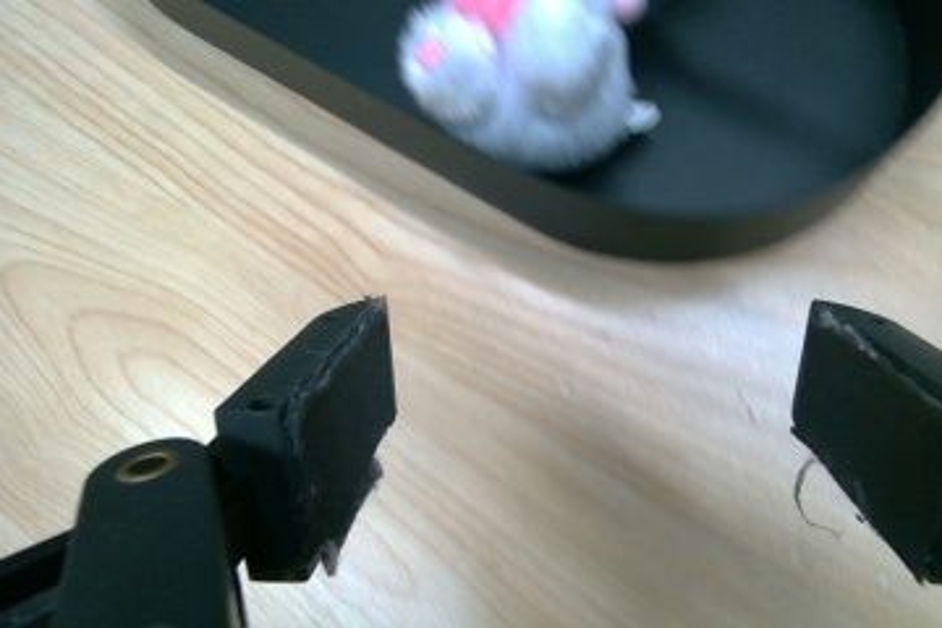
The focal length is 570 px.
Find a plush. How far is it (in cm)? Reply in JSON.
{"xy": [545, 79], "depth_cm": 12.8}
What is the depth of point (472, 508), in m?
0.140
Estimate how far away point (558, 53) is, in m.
0.126
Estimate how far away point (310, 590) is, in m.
0.135
